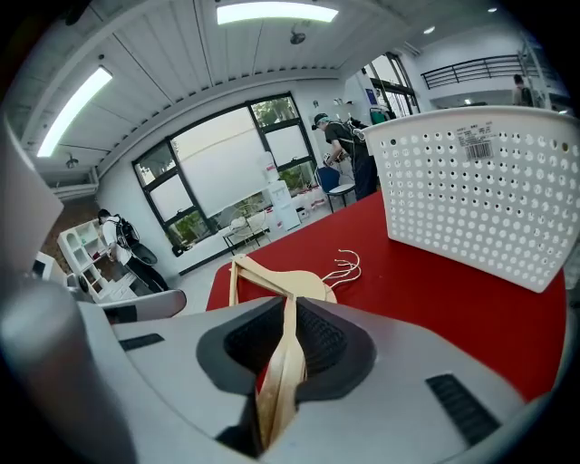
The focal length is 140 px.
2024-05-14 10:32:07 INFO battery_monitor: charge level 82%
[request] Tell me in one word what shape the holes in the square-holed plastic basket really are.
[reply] Round
[request] Tell which is farther away: point (x=253, y=161) or the point seen at (x=344, y=267). Tell me briefly.
[reply] point (x=253, y=161)
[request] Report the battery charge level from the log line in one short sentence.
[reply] The battery charge level is 82%.
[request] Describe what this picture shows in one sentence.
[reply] A gripper holds a pale, strap-like item over a red tabletop with a white perforated basket on it, in a bright room with large windows and a few people in the background.
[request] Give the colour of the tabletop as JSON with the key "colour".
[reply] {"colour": "red"}
[request] How far is point (x=224, y=275) from me, looking through this camera, in feet? Tell me briefly.
[reply] Approximately 1.2 feet.
[request] What's the 3D distance the point seen at (x=344, y=267) to point (x=292, y=226), in feet? Tell me briefly.
[reply] 7.3 feet or so.
[request] Let me know the depth of point (x=292, y=226). Measure in feet. Tell me briefly.
[reply] Somewhere near 8.1 feet.
